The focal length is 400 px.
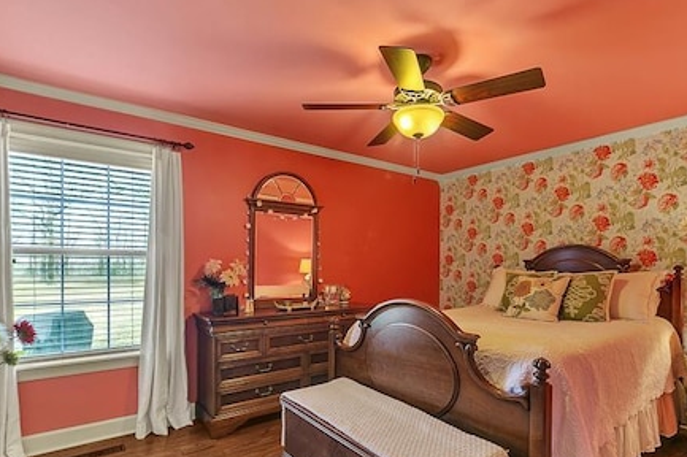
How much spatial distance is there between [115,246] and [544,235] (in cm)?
392

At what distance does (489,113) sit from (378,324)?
188cm

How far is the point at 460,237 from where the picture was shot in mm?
4948

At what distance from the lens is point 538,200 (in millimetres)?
4102

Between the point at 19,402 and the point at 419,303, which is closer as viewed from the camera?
the point at 419,303

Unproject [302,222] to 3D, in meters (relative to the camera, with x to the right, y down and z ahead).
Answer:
(-0.39, -0.04, 4.00)

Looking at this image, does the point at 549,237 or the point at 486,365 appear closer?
the point at 486,365

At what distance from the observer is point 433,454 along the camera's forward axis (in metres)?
1.64

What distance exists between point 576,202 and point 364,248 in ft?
7.20

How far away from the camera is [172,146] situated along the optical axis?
3.29 meters

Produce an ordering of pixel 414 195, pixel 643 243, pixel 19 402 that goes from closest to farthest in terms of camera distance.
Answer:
pixel 19 402 < pixel 643 243 < pixel 414 195

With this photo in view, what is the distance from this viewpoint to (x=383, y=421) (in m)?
1.98

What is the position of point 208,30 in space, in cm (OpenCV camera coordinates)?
(-68, -100, 217)

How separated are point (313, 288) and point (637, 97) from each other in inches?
121

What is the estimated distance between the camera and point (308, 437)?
86.4 inches

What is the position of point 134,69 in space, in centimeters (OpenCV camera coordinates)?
(-128, -97, 262)

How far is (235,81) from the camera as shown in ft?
9.00

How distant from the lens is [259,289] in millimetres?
3678

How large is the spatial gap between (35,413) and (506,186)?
4.59 metres

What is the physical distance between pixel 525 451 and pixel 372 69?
7.25ft

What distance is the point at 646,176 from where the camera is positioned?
11.0 feet

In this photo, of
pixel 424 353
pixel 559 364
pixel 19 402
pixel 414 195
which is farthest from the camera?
pixel 414 195

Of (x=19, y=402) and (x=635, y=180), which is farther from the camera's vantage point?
(x=635, y=180)
